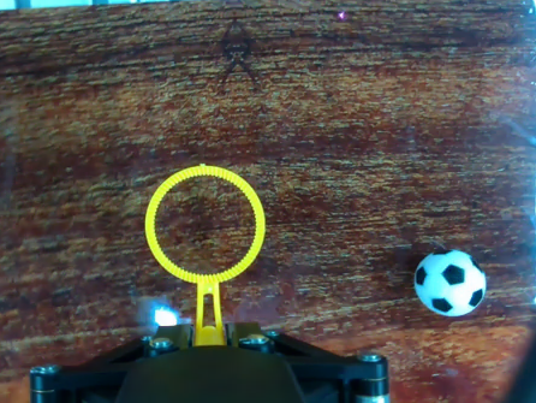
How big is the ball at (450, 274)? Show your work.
True size: about 3.3 cm
Edges: (450, 252), (450, 315)
Apparent size = 315 - 252 = 63 px
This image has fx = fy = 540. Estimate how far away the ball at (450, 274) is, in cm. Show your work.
Distance from the camera = focal length * true size / apparent size = 540 * 3.3 / 63 = 28.3 cm
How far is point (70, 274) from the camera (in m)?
0.298
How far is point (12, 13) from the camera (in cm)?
28.2
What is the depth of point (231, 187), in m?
0.300
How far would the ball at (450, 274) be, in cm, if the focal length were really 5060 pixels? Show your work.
Distance from the camera = focal length * true size / apparent size = 5060 * 3.3 / 63 = 265.0 cm
